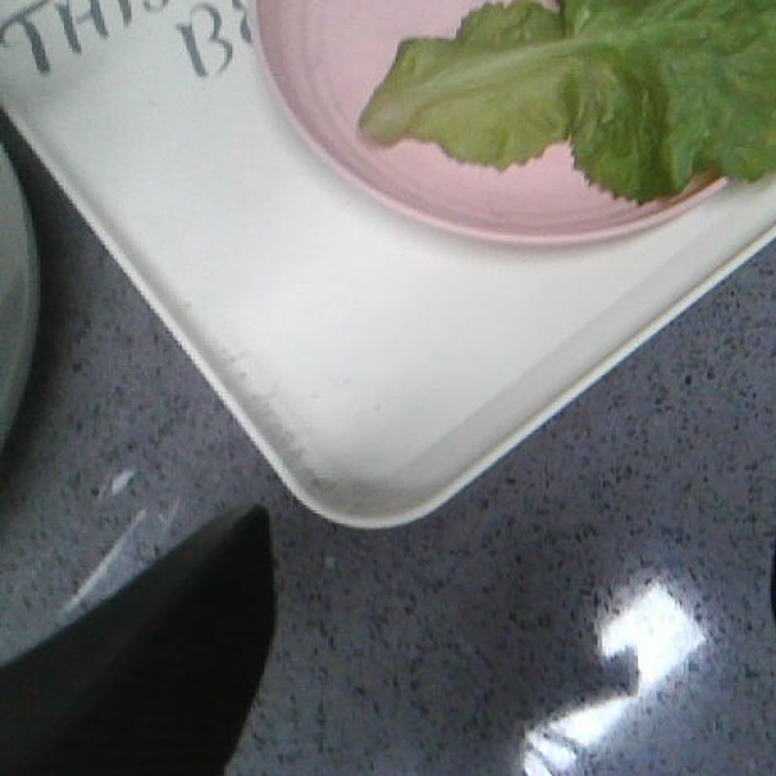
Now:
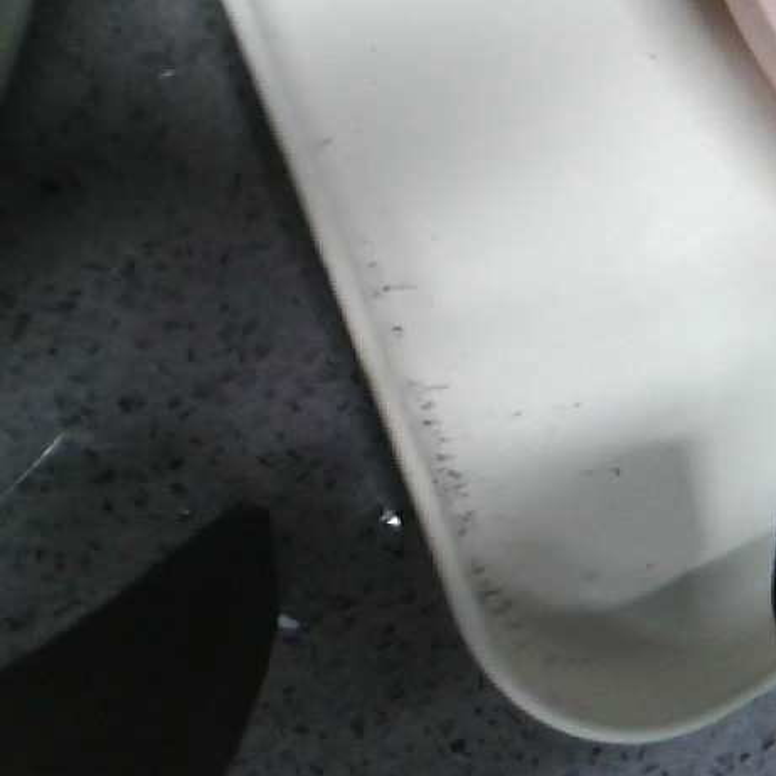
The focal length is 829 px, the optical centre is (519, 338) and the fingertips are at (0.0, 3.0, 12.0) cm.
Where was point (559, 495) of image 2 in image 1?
[348, 427]
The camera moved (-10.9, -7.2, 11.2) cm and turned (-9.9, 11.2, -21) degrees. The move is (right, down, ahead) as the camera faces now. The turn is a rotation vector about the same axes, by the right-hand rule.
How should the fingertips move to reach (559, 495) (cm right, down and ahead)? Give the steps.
Same point in image 1: (348, 427)
Lens distortion: small
Corrected for the turn = (348, 427) rotated by (9.9, -11.2, 21) degrees = (177, 184)
Disparity in x = 177 - 559 = -382 px
Pixels from centre = 177 - 519 = -342 px
Depth = (focal length × move right - pixels from centre × move ahead) / disparity = (829 × (-10.9) - (-342) × 11.2) / (-382) = (-9036.1 - (-3830.4)) / (-382) = -5205.7 / (-382) = 13.6 cm
Right of the camera = (x - centre x) × depth / focal length = (559 - 519) × 13.6 / 829 = 0.7 cm
Down from the camera = (y - centre y) × depth / focal length = (495 - 338) × 13.6 / 829 = 2.6 cm
Offset = (right, down, depth) - fingertips = (0.7, 2.6, 13.6) - (0.0, 3.0, 12.0) = (0.7, -0.4, 1.6) cm
Is that point where the fingertips would close? no
